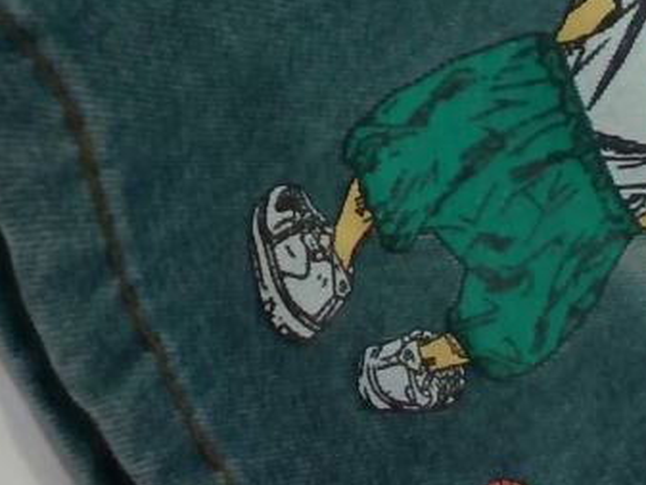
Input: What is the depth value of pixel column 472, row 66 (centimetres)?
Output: about 21.7 cm
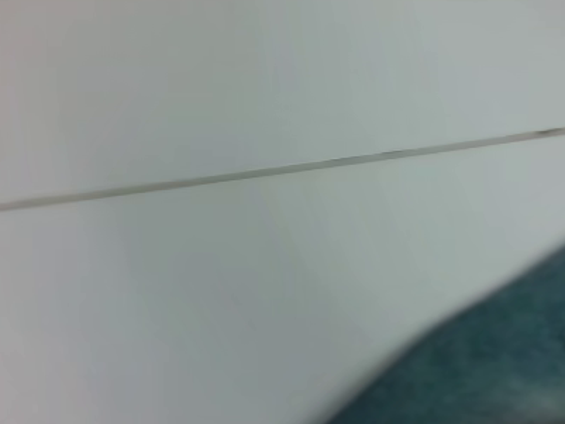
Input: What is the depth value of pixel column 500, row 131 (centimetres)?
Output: about 44.9 cm
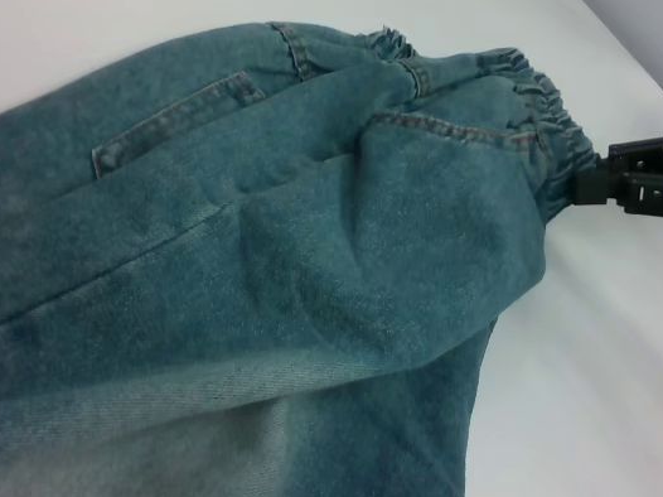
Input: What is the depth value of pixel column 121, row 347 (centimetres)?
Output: about 25.1 cm
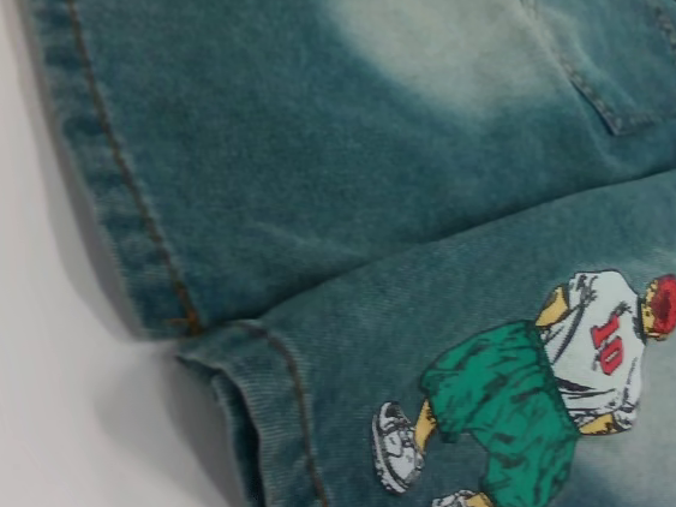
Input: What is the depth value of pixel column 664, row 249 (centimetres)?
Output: about 30.8 cm
